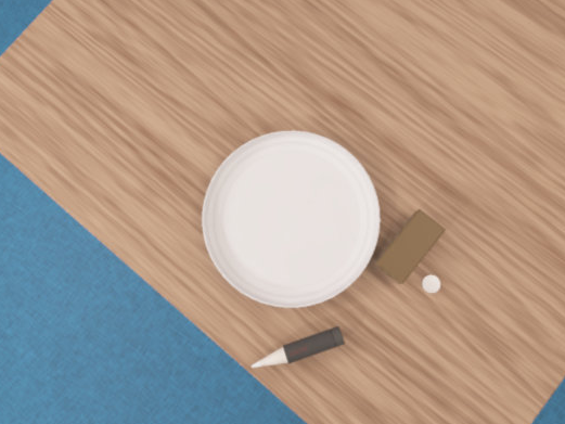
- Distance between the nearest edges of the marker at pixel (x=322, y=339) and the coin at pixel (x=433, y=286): 10 cm
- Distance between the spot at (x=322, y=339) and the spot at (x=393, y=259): 11 cm
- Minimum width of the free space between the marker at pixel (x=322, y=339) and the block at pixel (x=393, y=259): 7 cm
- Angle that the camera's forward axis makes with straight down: 8 degrees
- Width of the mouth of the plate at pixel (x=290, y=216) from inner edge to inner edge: 18 cm
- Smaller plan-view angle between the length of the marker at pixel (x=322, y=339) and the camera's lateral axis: 19 degrees
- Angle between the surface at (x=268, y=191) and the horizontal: 0 degrees
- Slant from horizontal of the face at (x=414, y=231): 0 degrees
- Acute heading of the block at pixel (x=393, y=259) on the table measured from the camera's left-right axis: 50 degrees
